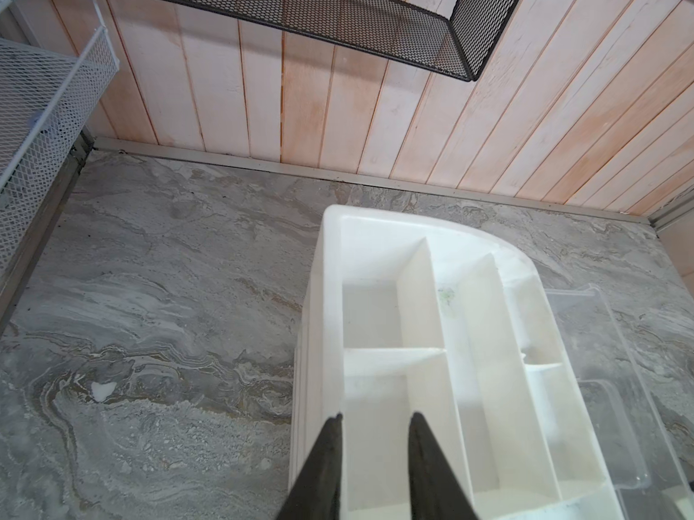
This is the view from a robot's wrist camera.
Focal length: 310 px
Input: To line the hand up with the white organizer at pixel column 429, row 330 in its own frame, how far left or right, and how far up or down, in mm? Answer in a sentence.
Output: To center the white organizer at pixel column 429, row 330 on the tool axis, the gripper moves 29 millimetres right and 21 millimetres down.
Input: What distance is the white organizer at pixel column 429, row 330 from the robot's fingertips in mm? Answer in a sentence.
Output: The white organizer at pixel column 429, row 330 is located 77 millimetres from the end effector's fingertips.
